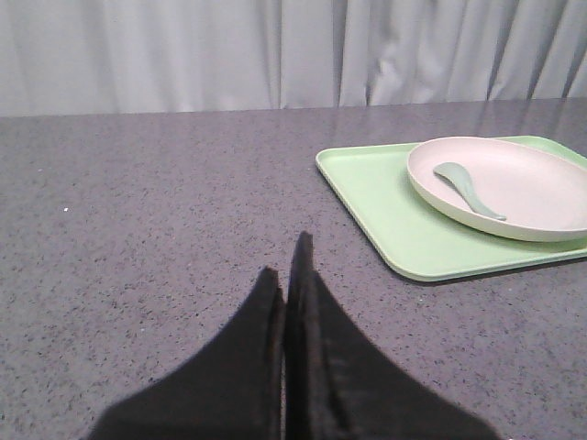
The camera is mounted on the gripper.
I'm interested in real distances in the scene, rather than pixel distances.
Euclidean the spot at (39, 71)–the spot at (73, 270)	40.0 centimetres
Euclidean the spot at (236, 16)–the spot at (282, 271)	45.0 centimetres
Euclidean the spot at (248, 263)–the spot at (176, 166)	21.5 centimetres
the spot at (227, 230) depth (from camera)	45.1 centimetres
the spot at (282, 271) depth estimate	40.0 centimetres
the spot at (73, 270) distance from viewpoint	38.8 centimetres
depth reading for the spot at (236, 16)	68.4 centimetres
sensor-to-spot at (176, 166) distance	56.6 centimetres
